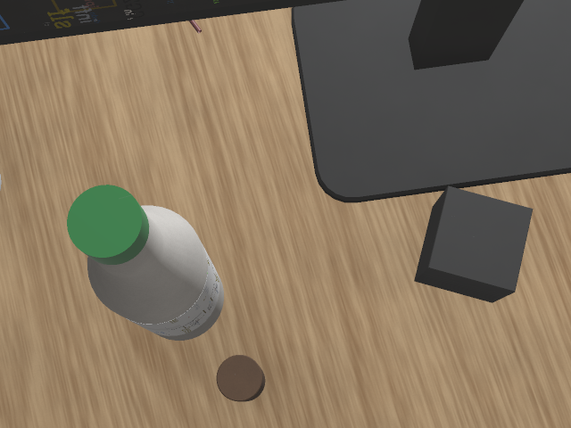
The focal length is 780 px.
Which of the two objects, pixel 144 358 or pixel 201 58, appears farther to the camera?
pixel 201 58

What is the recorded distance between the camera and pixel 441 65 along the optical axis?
0.562 metres

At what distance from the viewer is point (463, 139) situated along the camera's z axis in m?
0.551

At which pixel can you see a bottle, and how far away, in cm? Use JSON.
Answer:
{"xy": [145, 263], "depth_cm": 34.3}

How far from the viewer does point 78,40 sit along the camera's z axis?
58.0cm

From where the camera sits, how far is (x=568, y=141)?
0.550m

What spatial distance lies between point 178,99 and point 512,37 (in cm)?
24.9

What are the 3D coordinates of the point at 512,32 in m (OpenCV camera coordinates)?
(0.167, -0.134, 0.570)

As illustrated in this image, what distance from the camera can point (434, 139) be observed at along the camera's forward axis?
0.551 meters

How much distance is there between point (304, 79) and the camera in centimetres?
56.1

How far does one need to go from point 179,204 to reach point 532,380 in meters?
0.270

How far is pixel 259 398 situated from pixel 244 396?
0.232ft

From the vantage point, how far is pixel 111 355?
1.722 ft

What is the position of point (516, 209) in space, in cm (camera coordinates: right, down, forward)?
(14.6, -0.3, 49.2)

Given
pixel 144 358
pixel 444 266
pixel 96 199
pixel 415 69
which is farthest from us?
pixel 415 69

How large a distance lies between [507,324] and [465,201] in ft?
0.322

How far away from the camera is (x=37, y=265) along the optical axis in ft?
1.770

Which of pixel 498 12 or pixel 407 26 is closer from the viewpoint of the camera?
pixel 498 12
